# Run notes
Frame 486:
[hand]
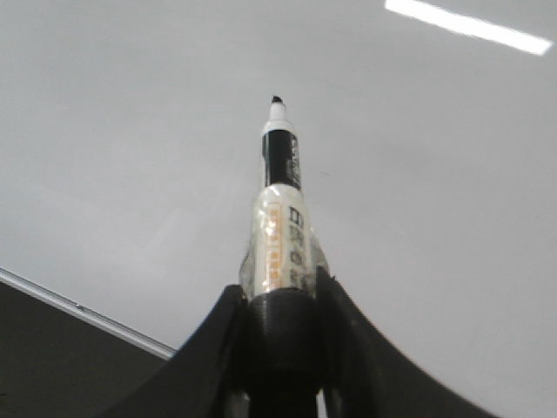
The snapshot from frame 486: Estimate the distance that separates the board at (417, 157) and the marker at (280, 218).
Around 21.8cm.

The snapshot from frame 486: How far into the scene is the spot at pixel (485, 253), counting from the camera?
Around 32.0cm.

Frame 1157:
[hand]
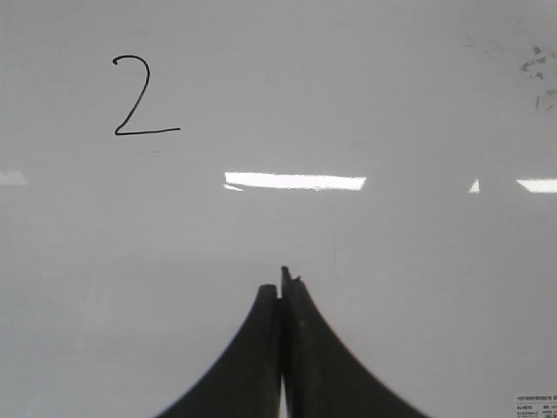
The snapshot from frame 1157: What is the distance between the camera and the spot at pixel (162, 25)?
Around 36.5cm.

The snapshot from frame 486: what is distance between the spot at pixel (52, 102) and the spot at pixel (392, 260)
Around 32.1cm.

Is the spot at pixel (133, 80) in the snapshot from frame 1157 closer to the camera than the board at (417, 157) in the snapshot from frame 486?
No.

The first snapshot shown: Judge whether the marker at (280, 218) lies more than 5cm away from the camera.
Yes.

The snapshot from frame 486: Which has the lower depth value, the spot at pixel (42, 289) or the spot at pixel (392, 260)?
The spot at pixel (392, 260).

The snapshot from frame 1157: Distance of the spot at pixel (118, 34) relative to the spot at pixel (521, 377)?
Around 44.5cm.

